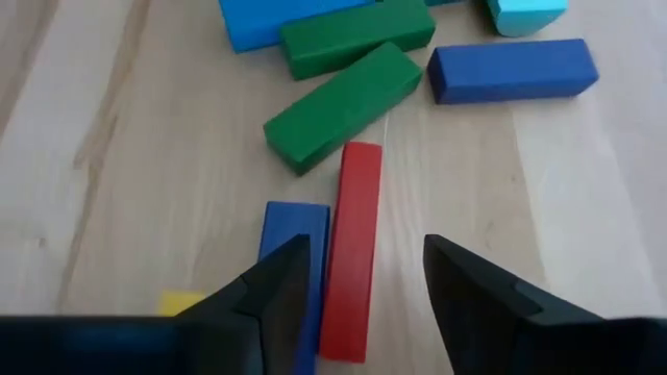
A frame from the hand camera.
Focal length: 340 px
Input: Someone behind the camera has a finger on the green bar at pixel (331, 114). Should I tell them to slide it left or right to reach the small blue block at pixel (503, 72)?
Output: Right.
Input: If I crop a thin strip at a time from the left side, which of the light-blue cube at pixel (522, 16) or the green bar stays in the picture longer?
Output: The light-blue cube.
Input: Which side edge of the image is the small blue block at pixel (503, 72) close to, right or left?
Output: Right.
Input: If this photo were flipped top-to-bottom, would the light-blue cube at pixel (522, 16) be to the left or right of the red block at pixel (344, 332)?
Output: Right.
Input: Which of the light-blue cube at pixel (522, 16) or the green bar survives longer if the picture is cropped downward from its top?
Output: The green bar.
